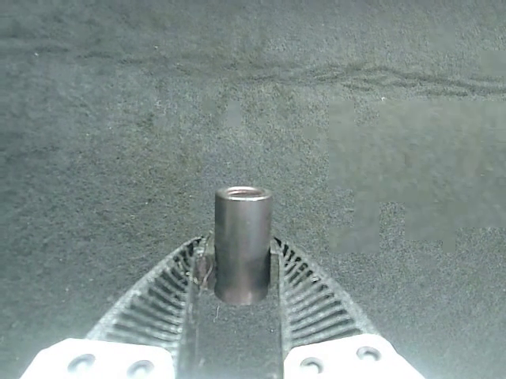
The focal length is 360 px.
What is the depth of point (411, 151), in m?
0.20
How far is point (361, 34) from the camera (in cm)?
21.5
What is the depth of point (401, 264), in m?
0.18
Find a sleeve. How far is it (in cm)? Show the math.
Location: (242, 242)
Opposite edges: (241, 304), (244, 186)
Span in the image = √((244 - 241)² + (304 - 186)²) = 118 px
True span ≈ 4.0 cm
Depth = focal length · true span / span in the image = 360 · 4.0 / 118 = 12.2 cm
